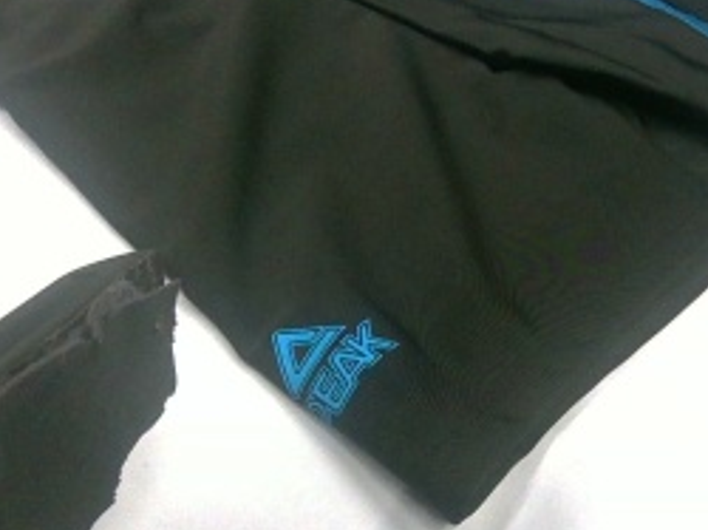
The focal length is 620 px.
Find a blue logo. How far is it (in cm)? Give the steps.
Location: (327, 358)
Endpoints: (289, 395), (343, 329)
Apparent size = sqrt((343 - 289)**2 + (395 - 329)**2) = 85 px
Real size ~ 2.2 cm
Distance from the camera = focal length * real size / apparent size = 620 * 2.2 / 85 = 16.0 cm
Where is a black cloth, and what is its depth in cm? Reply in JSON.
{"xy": [423, 117], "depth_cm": 23.8}
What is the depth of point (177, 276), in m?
0.181
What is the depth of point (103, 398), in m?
0.072
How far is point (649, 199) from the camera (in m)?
0.223
